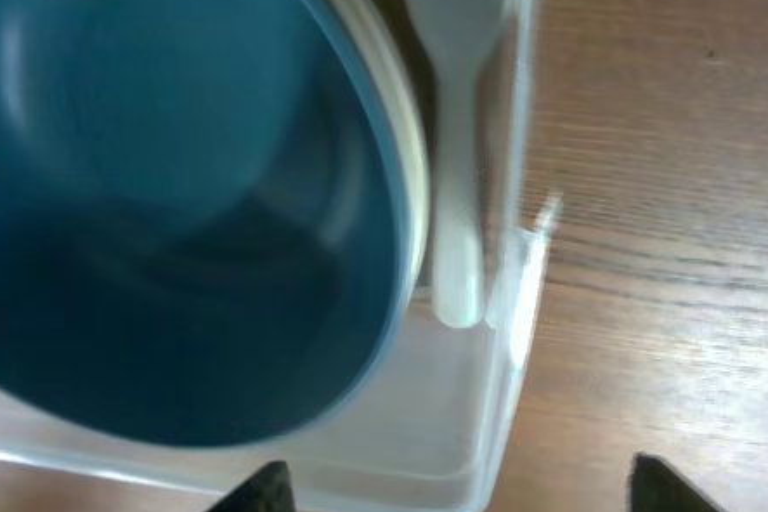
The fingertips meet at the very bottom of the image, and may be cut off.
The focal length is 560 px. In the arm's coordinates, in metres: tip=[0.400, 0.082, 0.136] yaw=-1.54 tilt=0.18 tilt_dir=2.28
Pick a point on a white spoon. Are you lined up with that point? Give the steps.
White spoon: at (455, 0)
Where the gripper would land: (501, 187)
Error right in the picture ≈ -0.016 m
Error up in the picture ≈ 0.065 m
Picture right, in the arm's axes = (cos(yaw), sin(yaw)) = (cos(-1.54), sin(-1.54)) = (0.031, -1.000)
Picture up, in the arm's axes = (-sin(yaw), cos(yaw)) = (1.000, 0.031)
Move = error right × picture right + error up × picture up = -0.016 × (0.031, -1.000) + 0.065 × (1.000, 0.031) = (0.065, 0.018) m
New position = tip + move = (0.400, 0.082) + (0.065, 0.018) = (0.465, 0.100) m
Distance to move = √(0.065² + 0.018²) = 0.067 m
Lined up (within 0.02 m)? 0.067 ≥ 0.02, so no
